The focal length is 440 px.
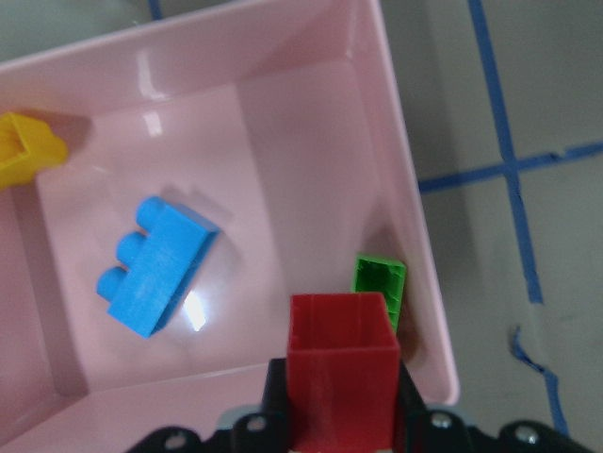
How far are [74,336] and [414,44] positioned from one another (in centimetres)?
35.8

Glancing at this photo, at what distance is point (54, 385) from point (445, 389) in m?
0.32

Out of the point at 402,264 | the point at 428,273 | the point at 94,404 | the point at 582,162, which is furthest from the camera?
the point at 94,404

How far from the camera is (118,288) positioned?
328 mm

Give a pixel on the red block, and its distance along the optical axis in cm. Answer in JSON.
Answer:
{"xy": [341, 372], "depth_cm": 12.2}

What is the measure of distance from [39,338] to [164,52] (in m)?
0.26

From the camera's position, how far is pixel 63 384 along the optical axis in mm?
368

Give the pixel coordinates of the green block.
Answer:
[382,287]

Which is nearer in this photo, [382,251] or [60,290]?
[382,251]

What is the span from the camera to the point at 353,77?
0.33 metres

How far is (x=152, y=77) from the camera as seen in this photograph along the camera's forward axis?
295 mm

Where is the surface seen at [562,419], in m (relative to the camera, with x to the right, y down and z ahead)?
(0.199, 0.148, 0.335)

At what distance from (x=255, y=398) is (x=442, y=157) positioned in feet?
0.73

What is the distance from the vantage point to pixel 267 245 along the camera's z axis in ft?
1.14

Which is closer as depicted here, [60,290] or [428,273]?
[428,273]

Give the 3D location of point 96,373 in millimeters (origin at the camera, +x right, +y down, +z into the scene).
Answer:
(-172, 122, 364)

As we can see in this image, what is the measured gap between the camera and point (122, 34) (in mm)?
235

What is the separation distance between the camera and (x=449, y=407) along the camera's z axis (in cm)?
12.0

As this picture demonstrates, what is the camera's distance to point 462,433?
4.20 inches
